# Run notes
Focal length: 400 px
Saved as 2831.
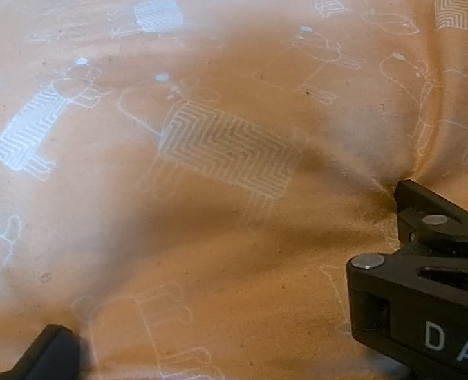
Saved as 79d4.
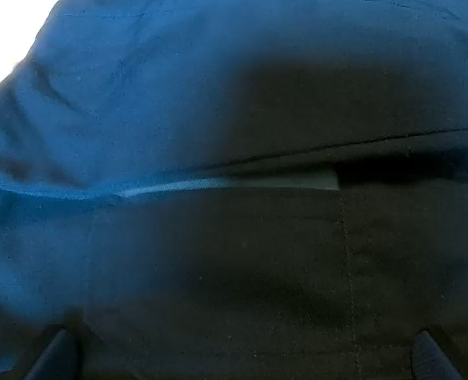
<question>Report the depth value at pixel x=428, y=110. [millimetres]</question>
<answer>113</answer>
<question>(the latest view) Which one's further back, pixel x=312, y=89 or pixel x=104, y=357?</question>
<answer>pixel x=312, y=89</answer>
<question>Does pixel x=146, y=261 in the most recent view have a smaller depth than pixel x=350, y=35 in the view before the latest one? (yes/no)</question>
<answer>Yes</answer>
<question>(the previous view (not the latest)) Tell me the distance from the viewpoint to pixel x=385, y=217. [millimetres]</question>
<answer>98</answer>
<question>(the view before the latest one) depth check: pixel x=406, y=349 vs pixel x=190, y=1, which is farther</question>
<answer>pixel x=190, y=1</answer>
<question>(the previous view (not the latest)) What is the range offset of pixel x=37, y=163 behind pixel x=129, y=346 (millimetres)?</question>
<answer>21</answer>
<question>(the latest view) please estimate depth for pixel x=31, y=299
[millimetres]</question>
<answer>103</answer>
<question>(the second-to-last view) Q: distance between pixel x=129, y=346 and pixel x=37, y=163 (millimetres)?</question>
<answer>60</answer>
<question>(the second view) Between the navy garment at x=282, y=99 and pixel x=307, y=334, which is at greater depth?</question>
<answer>navy garment at x=282, y=99</answer>
